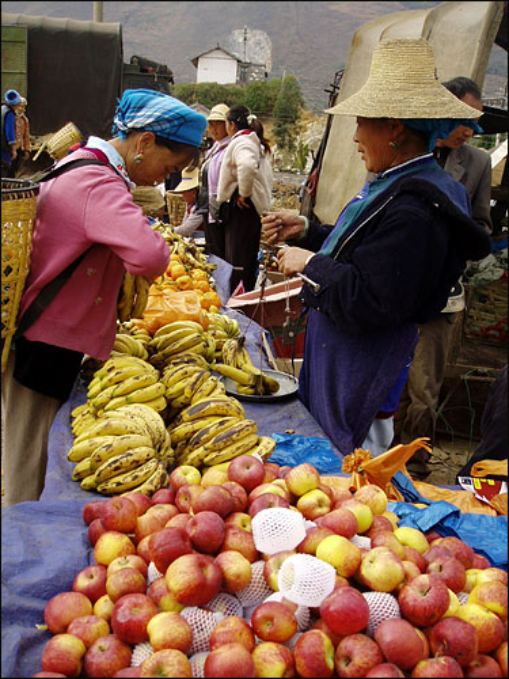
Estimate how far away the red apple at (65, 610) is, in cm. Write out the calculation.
Edge pixels: (46, 626), (88, 598)
Physical size: about 11.6 cm
Size in pixels = sqrt((88 - 46)^2 + (626 - 598)^2) = 50 px
Focal length: about 560 px
Distance = focal length * physical size / size in pixels = 560 * 11.6 / 50 = 129.9 cm
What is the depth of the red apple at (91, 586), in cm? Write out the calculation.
Edge pixels: (92, 565), (92, 603)
Physical size: about 9.5 cm
Size in pixels = 603 - 565 = 38 px
Distance = focal length * physical size / size in pixels = 560 * 9.5 / 38 = 140.0 cm
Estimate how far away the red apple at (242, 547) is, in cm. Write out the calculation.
Edge pixels: (223, 541), (258, 556)
Physical size: about 9.4 cm
Size in pixels = sqrt((258 - 223)^2 + (556 - 541)^2) = 38 px
Distance = focal length * physical size / size in pixels = 560 * 9.4 / 38 = 138.5 cm
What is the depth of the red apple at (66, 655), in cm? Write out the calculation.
Edge pixels: (42, 654), (85, 654)
Physical size: about 8.9 cm
Size in pixels = 85 - 42 = 43 px
Distance = focal length * physical size / size in pixels = 560 * 8.9 / 43 = 115.9 cm
